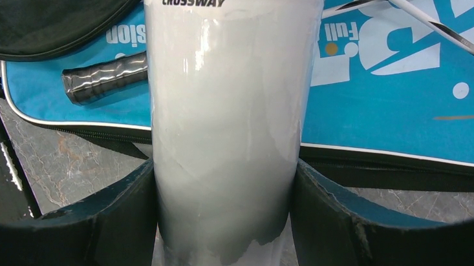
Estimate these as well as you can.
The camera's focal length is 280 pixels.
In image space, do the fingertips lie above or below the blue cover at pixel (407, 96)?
below
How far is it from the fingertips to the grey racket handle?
5 inches
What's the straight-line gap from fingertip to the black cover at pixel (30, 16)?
8 inches
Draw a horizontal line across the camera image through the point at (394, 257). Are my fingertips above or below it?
above
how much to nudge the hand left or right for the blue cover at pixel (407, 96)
right 7 inches
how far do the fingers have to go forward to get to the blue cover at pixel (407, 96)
4 inches
